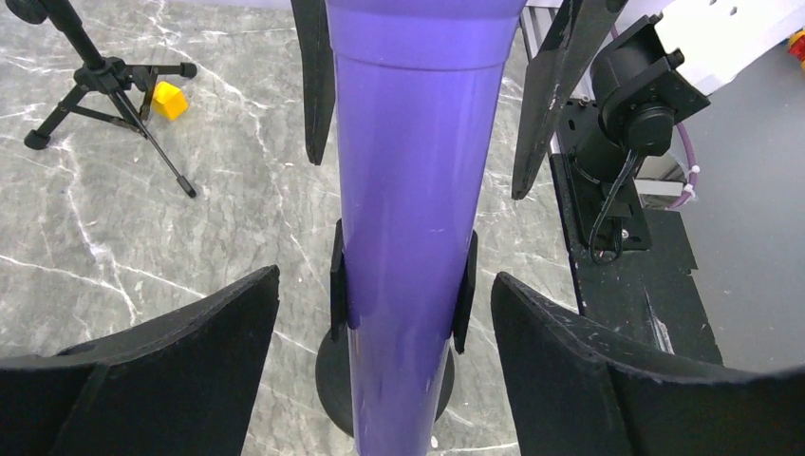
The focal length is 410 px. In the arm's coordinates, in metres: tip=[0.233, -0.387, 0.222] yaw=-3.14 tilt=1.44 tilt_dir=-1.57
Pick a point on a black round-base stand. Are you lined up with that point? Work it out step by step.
Black round-base stand: at (333, 387)
Spot straight below the gripper: (384, 278)
Gap right in the picture: about -0.037 m
Gap up in the picture: about -0.001 m
Picture right, in the arm's axes = (cos(yaw), sin(yaw)) = (cos(-3.14), sin(-3.14)) = (-1.000, -0.002)
Picture up, in the arm's axes = (-sin(yaw), cos(yaw)) = (0.002, -1.000)
Move = gap right * picture right + gap up * picture up = -0.037 * (-1.000, -0.002) + (-0.001) * (0.002, -1.000) = (0.037, 0.001) m
Target = tip + move = (0.233, -0.387) + (0.037, 0.001) = (0.270, -0.386) m
Length of the move = sqrt(0.037^2 + 0.001^2) = 0.037 m
Lined up (within 0.02 m)? 0.037 >= 0.02, so no
